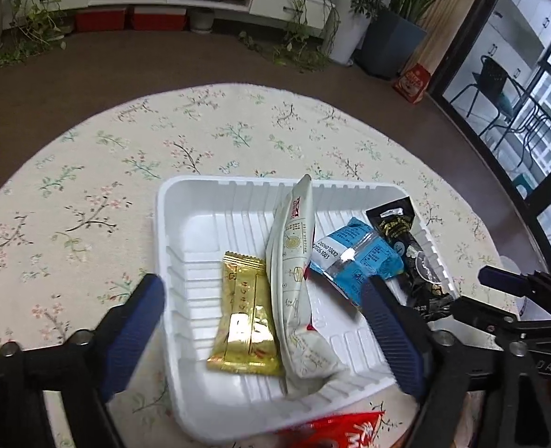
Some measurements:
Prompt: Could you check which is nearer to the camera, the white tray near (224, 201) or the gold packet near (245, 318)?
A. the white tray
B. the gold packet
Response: B. the gold packet

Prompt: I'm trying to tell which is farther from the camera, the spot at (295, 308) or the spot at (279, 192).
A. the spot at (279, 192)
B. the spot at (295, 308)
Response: A. the spot at (279, 192)

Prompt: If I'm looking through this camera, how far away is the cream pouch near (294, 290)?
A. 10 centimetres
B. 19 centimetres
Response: B. 19 centimetres

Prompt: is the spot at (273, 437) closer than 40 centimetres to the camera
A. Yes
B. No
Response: A. Yes

